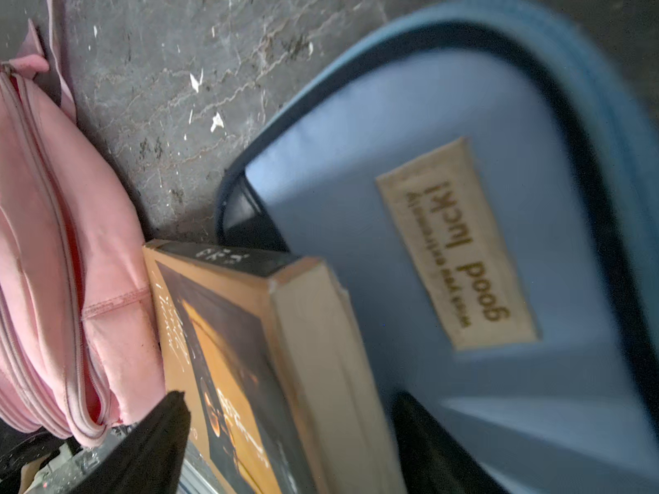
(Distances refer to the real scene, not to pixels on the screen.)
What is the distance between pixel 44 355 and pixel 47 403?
0.197 ft

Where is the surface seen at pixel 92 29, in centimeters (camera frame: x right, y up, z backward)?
(-16.9, 14.6, -17.5)

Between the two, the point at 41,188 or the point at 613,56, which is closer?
the point at 613,56

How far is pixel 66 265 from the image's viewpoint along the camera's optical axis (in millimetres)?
181

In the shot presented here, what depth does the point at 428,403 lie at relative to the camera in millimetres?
124

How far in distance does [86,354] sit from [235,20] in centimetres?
23.2

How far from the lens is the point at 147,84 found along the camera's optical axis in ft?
0.537

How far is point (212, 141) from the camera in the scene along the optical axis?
0.151 meters

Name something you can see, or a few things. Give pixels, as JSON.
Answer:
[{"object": "book", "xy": [219, 337]}]

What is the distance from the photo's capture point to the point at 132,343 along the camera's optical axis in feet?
0.622

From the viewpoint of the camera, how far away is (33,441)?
340mm

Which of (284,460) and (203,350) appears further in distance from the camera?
(203,350)

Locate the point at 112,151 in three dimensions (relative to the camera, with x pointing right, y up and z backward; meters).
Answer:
(-0.179, 0.074, -0.205)

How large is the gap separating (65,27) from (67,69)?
0.098 feet

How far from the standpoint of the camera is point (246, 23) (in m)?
0.121

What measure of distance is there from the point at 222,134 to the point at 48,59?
22.7 cm

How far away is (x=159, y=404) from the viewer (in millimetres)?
81

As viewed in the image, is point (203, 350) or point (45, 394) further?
point (45, 394)
